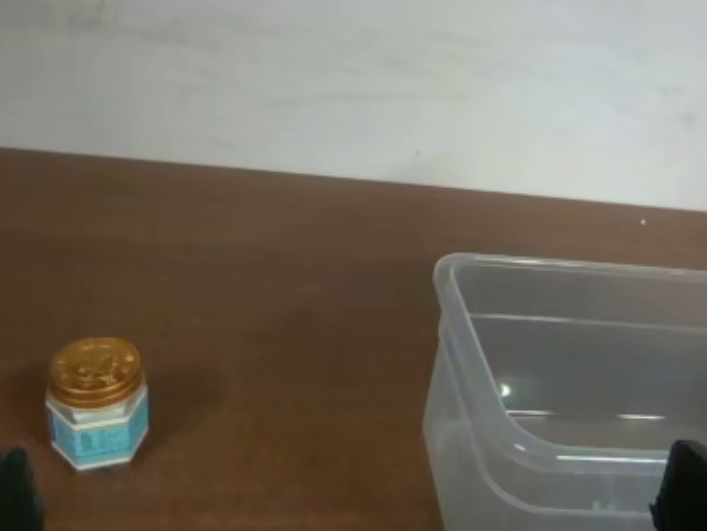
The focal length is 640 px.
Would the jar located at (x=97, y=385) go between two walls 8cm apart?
yes

